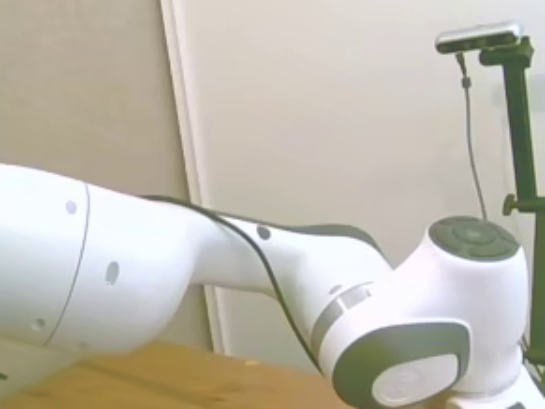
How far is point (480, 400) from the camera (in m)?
0.600
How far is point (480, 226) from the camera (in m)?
0.564
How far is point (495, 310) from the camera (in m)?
0.549
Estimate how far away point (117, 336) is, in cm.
44.4
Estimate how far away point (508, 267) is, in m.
0.540
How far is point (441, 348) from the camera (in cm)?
53.5
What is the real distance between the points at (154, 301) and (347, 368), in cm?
17.1
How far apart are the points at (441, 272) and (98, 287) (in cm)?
25.7
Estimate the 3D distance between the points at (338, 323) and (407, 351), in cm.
5.6
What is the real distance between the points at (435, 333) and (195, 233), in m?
0.190
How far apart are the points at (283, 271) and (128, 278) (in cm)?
21.5
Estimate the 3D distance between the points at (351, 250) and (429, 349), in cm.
11.8
